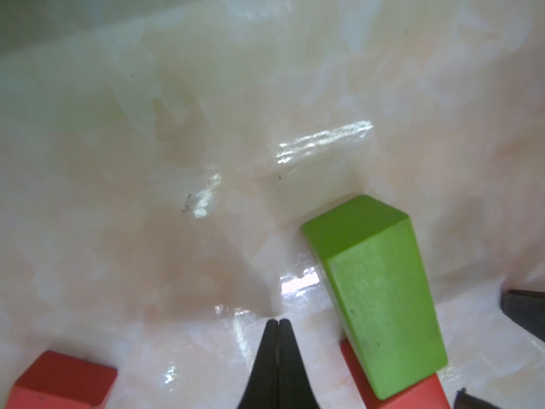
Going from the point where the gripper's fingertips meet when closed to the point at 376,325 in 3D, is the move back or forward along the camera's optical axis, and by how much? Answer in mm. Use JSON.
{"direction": "back", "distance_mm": 20}

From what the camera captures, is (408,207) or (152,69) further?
(408,207)

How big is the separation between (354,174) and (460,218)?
57 mm

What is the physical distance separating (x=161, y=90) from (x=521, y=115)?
0.146 meters

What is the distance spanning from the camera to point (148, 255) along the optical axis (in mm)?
92

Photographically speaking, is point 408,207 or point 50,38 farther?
point 408,207

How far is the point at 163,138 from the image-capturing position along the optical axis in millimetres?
82

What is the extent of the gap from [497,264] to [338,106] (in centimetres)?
11.1

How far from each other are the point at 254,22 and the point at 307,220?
0.228ft

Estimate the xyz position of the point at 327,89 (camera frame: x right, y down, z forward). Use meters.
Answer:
(0.021, -0.040, 0.084)

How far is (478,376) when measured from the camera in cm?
12.9

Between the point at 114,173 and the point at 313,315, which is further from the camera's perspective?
the point at 313,315

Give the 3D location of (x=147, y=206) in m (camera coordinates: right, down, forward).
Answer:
(-0.047, 0.001, 0.087)

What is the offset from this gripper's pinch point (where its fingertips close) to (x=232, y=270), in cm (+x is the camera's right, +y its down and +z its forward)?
(-1.9, -2.3, 0.1)

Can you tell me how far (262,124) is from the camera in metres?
0.084

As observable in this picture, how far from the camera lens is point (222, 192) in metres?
0.089

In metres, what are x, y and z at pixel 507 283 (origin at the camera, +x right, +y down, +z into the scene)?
(0.121, 0.038, 0.115)

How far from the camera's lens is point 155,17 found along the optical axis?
7.3 cm

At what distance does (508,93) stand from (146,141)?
0.144 metres

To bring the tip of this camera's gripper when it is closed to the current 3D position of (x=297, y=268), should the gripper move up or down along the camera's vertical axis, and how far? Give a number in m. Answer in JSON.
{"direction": "up", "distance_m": 0.023}

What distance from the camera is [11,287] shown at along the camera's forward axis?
0.090m

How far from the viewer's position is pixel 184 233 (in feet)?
0.300

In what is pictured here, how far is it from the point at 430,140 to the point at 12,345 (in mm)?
187

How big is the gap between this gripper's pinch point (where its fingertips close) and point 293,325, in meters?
0.014

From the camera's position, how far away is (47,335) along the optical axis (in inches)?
3.77
